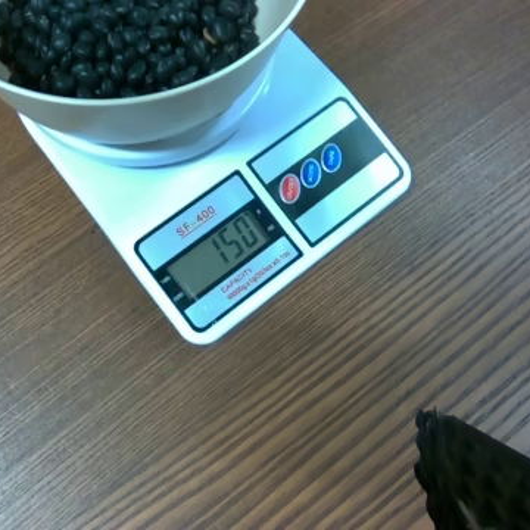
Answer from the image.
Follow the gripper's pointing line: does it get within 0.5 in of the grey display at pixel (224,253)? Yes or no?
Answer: no
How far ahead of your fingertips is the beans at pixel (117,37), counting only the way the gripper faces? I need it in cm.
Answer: 17 cm
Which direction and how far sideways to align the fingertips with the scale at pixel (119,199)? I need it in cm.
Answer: 4 cm to the left
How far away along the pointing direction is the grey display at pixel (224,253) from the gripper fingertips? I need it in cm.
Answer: 15 cm
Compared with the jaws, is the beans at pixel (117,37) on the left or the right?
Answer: left
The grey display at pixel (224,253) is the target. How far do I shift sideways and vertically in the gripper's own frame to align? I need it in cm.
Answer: 1 cm to the right, 3 cm down
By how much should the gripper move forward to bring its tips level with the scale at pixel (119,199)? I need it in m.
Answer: 0.16 m
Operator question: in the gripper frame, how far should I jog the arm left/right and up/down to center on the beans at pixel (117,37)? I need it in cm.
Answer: 4 cm to the left, 7 cm up
